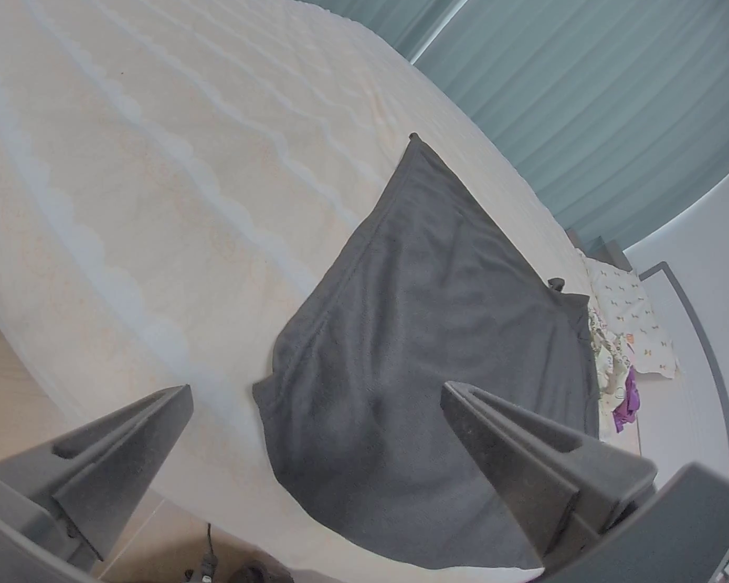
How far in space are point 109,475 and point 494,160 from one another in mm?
1073

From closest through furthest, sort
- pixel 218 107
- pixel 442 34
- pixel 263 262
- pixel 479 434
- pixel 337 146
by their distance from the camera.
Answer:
pixel 479 434
pixel 263 262
pixel 218 107
pixel 337 146
pixel 442 34

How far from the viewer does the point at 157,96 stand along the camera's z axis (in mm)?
131

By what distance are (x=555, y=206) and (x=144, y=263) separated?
199.1 cm

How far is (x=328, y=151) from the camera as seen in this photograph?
23.0 centimetres

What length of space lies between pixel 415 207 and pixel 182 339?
0.227m

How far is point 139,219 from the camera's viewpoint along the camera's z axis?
0.338 feet

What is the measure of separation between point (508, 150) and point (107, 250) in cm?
180.4

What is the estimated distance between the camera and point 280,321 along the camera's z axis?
0.446 ft

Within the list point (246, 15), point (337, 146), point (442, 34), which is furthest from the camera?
point (442, 34)

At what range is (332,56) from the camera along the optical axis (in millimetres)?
378

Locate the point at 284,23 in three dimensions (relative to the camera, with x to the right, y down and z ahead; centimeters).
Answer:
(-13.1, -50.9, 35.4)

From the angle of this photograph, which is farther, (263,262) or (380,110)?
(380,110)

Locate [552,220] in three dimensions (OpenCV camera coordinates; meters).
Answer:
(0.913, -0.308, 1.170)

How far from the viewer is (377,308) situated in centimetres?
16.7

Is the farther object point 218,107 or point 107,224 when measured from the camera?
point 218,107

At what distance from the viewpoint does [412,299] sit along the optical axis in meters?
0.192

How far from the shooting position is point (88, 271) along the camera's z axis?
0.082m

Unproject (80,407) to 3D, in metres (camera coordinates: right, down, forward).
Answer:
(-0.105, 0.050, 0.066)

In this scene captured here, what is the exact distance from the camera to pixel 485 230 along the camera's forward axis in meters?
0.364

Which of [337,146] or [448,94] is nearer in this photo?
[337,146]

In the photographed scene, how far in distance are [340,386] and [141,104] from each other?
0.739 feet

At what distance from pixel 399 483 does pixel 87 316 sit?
173 millimetres
